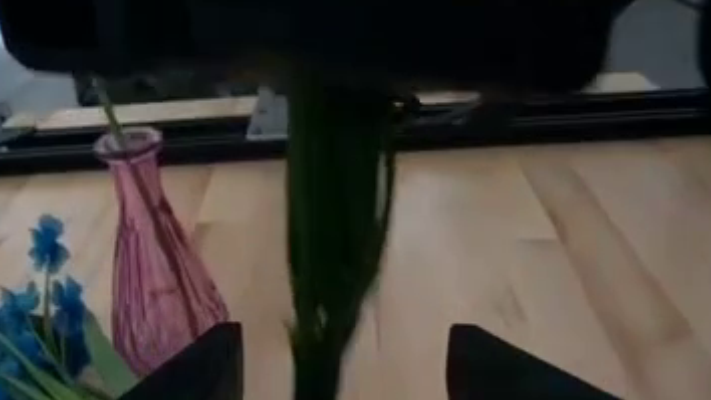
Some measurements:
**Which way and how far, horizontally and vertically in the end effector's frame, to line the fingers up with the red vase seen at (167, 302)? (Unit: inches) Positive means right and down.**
(-3.1, 3.7)

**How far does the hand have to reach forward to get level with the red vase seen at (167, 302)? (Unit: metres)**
0.223

